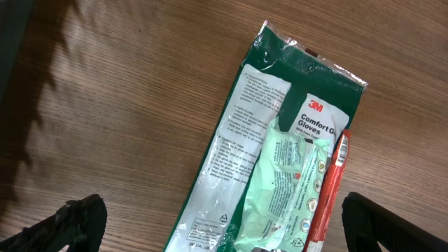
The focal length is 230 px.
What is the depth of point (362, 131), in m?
0.263
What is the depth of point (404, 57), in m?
0.272
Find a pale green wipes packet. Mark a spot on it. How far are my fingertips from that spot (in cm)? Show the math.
Where the fingertips would meet: at (222, 207), depth ≈ 9.5 cm
Pale green wipes packet: at (282, 196), depth ≈ 20.0 cm
Forward = object depth − fingertip depth = 20.0 − 9.5 = 10.5 cm
Right of the fingertips ≈ 5.1 cm
Down from the fingertips ≈ 2.7 cm
Straight-line distance = √(forward² + right² + down²) = √(10.5² + 5.1² + 2.7²) = 12.0 cm
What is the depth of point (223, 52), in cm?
23.4
